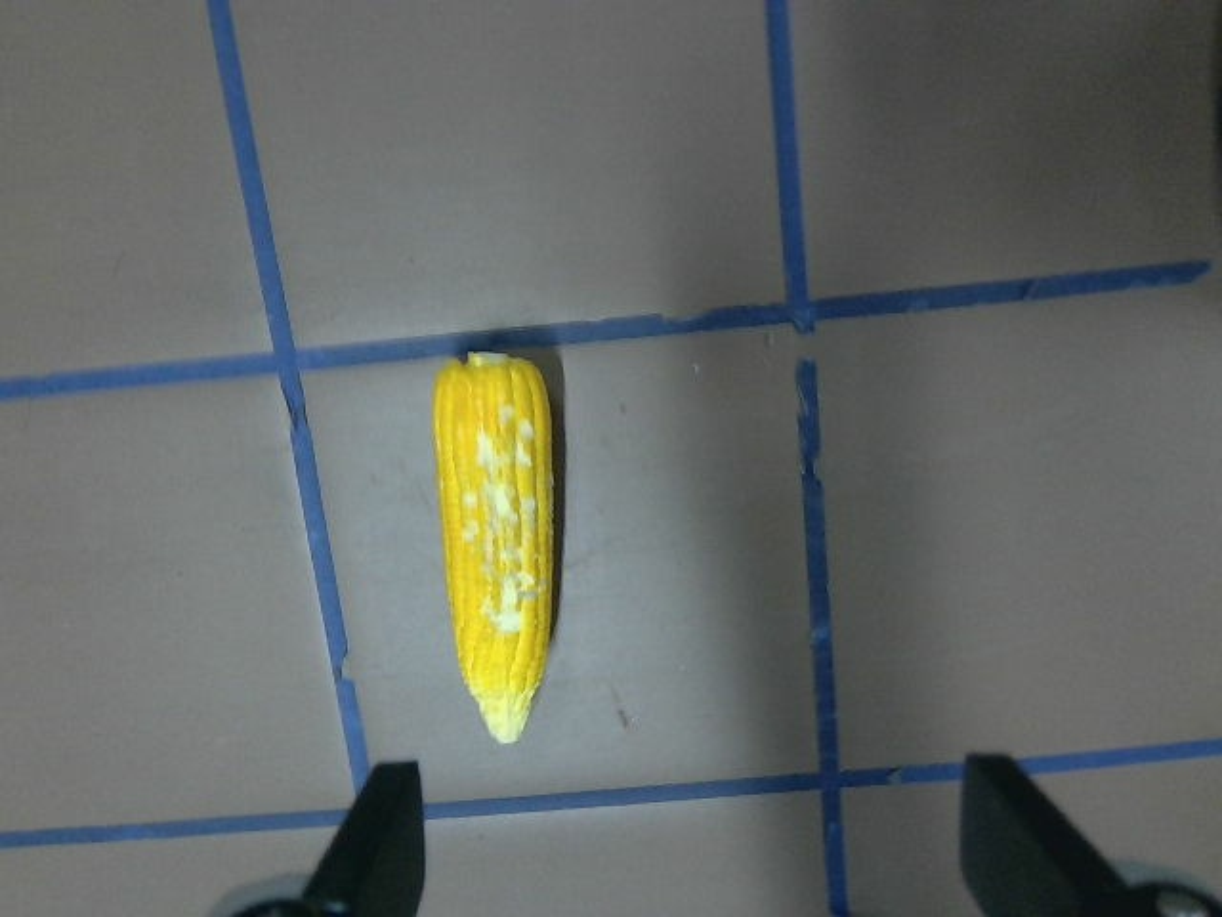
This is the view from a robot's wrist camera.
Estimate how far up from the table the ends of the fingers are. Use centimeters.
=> Roughly 26.4 cm
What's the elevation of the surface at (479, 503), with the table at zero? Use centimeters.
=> Roughly 4.8 cm
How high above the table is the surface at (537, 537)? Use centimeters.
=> Roughly 3.7 cm
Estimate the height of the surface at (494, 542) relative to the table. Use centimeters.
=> Roughly 4.7 cm
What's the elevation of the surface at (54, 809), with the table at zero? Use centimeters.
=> Roughly 0.0 cm
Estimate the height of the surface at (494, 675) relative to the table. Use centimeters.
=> Roughly 4.1 cm
